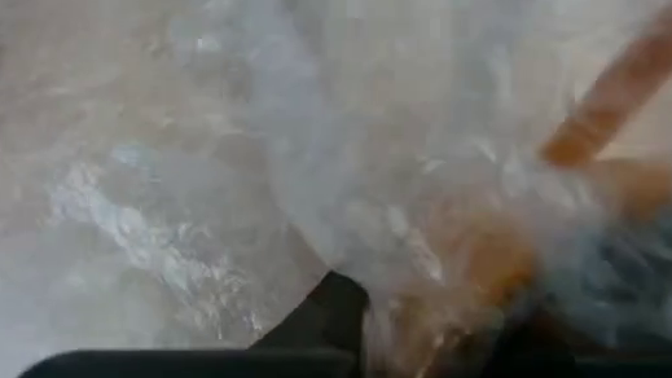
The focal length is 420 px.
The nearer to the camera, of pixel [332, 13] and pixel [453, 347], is pixel [453, 347].
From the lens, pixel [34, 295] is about 131 mm away.
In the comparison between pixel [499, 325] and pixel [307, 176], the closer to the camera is pixel [499, 325].
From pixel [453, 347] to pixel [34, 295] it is 131 mm.
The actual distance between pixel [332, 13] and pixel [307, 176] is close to 57 mm.
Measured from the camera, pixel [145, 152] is 135 mm away.
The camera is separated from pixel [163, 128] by 135 mm.
